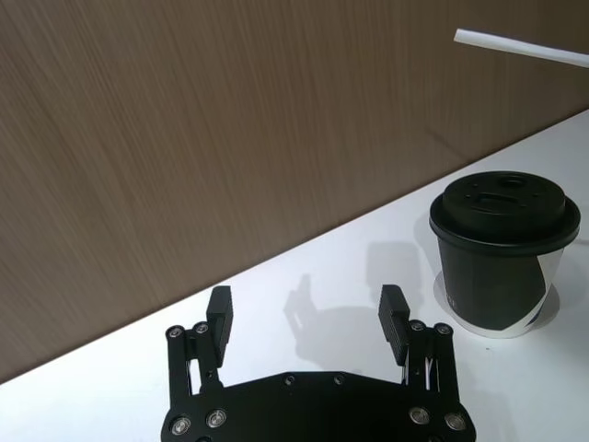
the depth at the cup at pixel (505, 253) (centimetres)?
Approximately 21.6 cm.
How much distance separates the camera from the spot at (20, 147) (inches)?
The depth is 11.1 in.
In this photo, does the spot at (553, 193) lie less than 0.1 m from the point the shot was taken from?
no
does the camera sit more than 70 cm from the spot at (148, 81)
no
